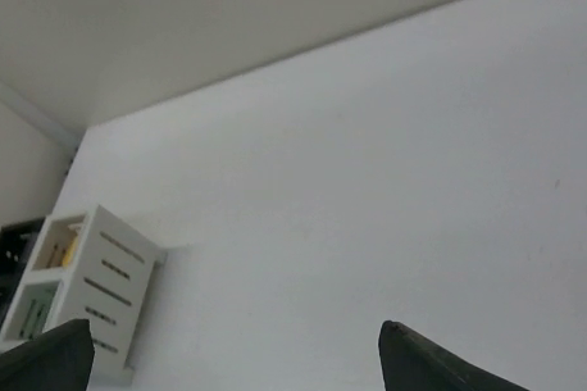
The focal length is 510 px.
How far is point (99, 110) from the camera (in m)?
0.973
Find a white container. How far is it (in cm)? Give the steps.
Pixel: (90, 266)
Edges: (24, 272), (142, 305)
Size in the image = √((142 - 24)² + (305 - 272)²) = 123 px
Actual size ≈ 14.9 cm
Distance = focal length · actual size / size in the image = 510 · 14.9 / 123 = 61.8 cm
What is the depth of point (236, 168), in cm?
70.5
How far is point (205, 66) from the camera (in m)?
0.820
